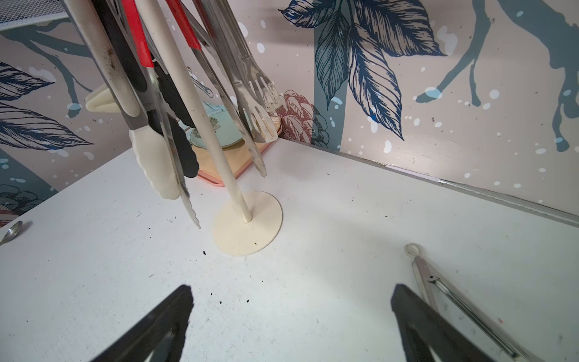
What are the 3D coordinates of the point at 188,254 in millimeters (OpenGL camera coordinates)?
(-187, -130, -373)

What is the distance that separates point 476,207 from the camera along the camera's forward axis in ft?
1.227

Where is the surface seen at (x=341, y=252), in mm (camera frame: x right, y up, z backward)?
(86, -116, -344)

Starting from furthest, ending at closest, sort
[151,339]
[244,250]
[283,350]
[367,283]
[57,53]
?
[57,53], [244,250], [367,283], [283,350], [151,339]

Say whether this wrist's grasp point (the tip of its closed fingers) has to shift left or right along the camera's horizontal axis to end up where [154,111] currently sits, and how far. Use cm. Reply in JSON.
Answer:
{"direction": "left", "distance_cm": 14.4}

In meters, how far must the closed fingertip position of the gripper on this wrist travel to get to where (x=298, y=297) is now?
0.240

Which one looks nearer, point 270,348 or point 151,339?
point 151,339

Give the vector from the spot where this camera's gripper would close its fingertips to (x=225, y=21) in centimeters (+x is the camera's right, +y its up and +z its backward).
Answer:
(-6.5, 19.5, -10.5)

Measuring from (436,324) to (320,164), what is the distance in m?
0.436

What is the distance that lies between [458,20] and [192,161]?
1.457 feet

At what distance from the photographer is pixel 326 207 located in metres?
0.410

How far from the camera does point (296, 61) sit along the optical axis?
0.493m

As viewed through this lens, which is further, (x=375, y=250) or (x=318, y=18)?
(x=318, y=18)

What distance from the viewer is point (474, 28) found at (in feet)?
1.022

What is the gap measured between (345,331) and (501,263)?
25.7cm

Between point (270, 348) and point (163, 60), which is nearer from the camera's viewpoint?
point (163, 60)

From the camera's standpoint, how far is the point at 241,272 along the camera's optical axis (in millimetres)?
339

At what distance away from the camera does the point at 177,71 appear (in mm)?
213

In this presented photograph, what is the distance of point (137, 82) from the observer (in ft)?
0.637

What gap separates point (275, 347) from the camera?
268mm

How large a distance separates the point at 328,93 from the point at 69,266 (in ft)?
2.069

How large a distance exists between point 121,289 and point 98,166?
49.3 cm

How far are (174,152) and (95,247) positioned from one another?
34.9 centimetres

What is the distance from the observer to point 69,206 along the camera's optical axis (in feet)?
1.613

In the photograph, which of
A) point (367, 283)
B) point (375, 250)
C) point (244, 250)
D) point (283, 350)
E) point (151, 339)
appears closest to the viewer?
point (151, 339)

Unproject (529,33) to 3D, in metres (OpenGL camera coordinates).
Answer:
(0.338, 0.191, -0.285)

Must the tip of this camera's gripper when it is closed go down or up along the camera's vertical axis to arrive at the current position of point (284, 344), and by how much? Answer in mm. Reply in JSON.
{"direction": "down", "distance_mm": 154}
